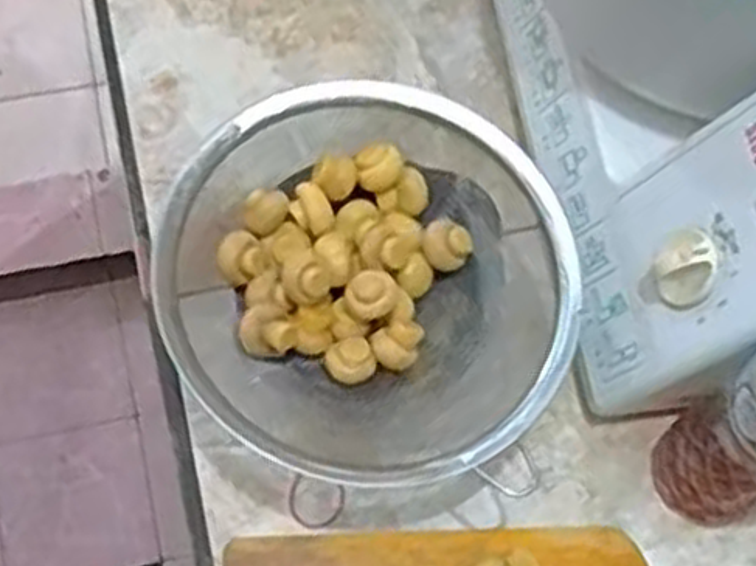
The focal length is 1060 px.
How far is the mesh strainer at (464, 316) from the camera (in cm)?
58.9
